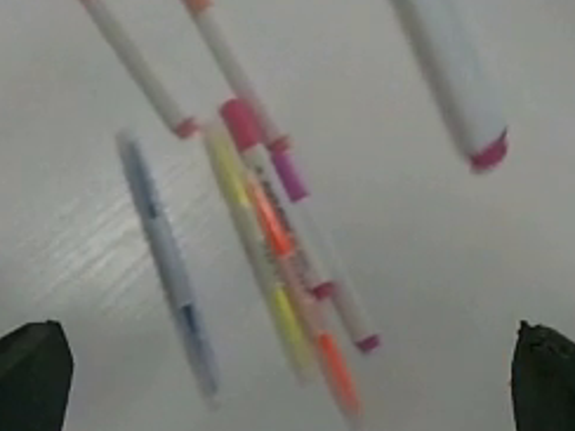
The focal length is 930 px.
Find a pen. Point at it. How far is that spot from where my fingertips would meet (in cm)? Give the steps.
Where the fingertips would meet: at (280, 346), depth ~ 14.9 cm
Pen: at (142, 194), depth ~ 48.0 cm
Forward = object depth - fingertip depth = 48.0 - 14.9 = 33.1 cm
Right of the fingertips ~ -8.6 cm
Down from the fingertips ~ -3.8 cm
Straight-line distance = sqrt(forward**2 + right**2 + down**2) = sqrt(33.1**2 + (-8.6)**2 + (-3.8)**2) = 34.4 cm
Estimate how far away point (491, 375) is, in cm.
55.1
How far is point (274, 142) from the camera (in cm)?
52.9
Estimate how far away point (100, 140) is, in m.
0.481
